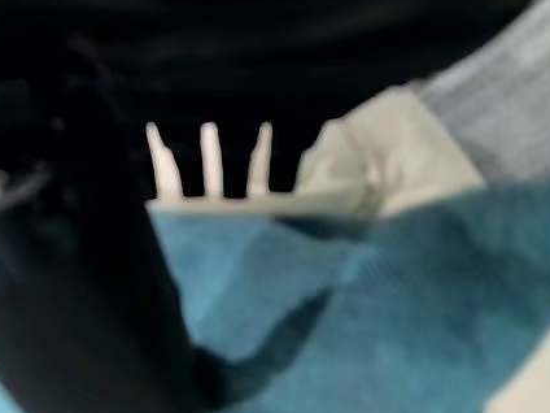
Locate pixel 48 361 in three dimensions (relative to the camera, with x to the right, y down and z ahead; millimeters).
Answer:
(-39, 27, 64)

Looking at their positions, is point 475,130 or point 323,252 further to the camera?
point 475,130

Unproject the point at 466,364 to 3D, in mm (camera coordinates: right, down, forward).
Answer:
(52, 43, 115)

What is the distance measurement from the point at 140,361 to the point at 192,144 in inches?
2.05

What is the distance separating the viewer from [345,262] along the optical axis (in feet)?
0.421

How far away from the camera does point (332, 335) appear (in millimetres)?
113

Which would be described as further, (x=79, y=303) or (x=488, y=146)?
(x=488, y=146)

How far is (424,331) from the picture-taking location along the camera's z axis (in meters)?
0.117

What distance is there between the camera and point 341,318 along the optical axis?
115mm

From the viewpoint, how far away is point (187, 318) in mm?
158

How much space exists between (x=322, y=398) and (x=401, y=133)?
0.254 metres

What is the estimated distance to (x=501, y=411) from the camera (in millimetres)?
236

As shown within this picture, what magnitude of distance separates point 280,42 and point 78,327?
55 millimetres

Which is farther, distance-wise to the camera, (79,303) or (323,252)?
(323,252)

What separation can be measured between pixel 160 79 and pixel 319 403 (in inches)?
3.48

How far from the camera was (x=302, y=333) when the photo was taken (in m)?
0.114

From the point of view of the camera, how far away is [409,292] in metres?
0.121
